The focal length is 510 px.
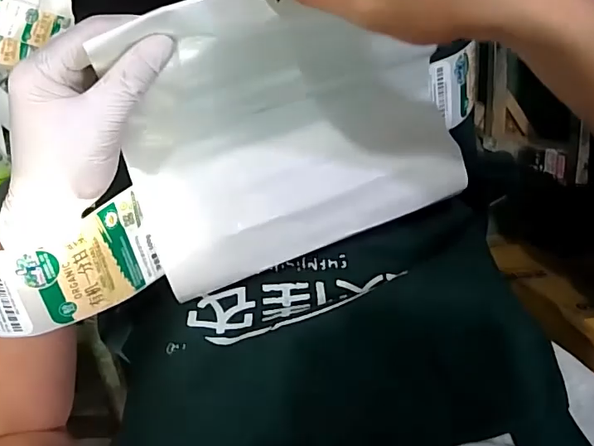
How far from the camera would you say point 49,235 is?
0.805ft

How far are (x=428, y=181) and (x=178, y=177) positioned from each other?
6.35 inches

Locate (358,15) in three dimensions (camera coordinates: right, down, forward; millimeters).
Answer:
(27, -81, 190)

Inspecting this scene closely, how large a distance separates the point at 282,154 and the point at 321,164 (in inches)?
1.01

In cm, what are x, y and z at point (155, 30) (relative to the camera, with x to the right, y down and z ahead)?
(-6.3, -9.0, 21.8)

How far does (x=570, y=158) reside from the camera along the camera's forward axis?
646mm

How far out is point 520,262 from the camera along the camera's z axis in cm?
94.3

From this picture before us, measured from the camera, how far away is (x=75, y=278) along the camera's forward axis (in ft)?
0.874

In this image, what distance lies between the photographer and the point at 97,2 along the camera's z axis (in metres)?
0.499

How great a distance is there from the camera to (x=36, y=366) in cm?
28.8

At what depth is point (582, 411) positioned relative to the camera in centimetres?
20.4

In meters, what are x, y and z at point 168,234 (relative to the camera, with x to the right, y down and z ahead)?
(-0.077, 0.007, 0.302)

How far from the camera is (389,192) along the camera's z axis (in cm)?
32.6

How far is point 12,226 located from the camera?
239 millimetres
